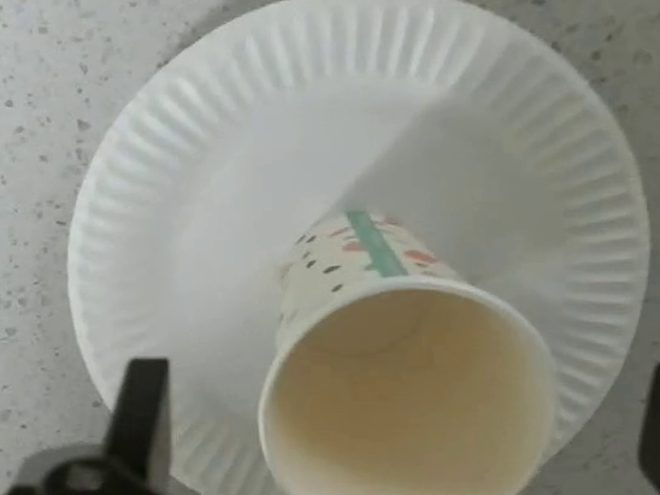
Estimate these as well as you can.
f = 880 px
Looking at this photo, what's the depth of the spot at x=117, y=296? Answer: 13.8 in
So how far away from us is the spot at x=7, y=90 in this picture? Answer: 12.7 in
What is the distance between the spot at x=218, y=233 and the spot at x=117, y=296, measured point to point? Answer: 1.9 in
I'd like the distance from the camera to the spot at x=390, y=95. Answer: 13.2 in
